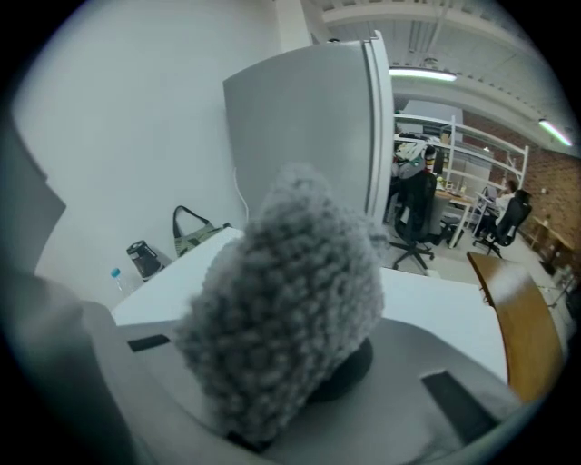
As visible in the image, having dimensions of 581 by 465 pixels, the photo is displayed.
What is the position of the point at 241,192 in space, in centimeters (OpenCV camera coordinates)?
(-22.3, -17.4, 58.9)

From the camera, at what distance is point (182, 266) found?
0.20m

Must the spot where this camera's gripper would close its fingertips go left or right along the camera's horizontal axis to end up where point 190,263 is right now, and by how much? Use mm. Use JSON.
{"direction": "left", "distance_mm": 171}

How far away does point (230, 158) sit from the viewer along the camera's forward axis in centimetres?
56.9

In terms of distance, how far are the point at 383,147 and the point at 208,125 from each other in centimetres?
65.2

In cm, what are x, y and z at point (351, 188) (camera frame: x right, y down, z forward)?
(19.2, -13.3, 40.2)

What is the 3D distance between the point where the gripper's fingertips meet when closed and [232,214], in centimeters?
63.6

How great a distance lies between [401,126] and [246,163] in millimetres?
3115

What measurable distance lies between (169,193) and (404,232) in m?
1.69

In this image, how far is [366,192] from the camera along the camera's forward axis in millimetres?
387

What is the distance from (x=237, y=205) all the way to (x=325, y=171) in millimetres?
468

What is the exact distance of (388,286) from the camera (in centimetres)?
13.5

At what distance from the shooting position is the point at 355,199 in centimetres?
41.3

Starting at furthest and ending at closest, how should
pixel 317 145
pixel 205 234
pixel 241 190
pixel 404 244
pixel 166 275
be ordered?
1. pixel 404 244
2. pixel 241 190
3. pixel 205 234
4. pixel 317 145
5. pixel 166 275

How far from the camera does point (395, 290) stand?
12.9 cm

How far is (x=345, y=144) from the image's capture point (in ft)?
1.12

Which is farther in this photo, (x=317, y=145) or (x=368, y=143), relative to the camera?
(x=317, y=145)

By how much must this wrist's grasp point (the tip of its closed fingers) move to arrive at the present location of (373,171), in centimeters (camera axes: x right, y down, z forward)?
(24.5, -22.4, 23.7)

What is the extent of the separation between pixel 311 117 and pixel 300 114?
0.126ft

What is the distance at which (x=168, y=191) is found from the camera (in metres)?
0.39

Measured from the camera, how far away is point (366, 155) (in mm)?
334

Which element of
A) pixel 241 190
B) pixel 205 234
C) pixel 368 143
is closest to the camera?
pixel 368 143

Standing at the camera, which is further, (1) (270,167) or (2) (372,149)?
(1) (270,167)

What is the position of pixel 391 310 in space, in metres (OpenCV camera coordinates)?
(0.105, 0.083, 0.112)

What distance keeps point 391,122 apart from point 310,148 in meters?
0.24

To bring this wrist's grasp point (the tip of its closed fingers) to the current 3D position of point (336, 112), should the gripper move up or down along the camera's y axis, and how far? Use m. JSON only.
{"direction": "up", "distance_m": 0.383}

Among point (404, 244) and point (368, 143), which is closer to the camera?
point (368, 143)
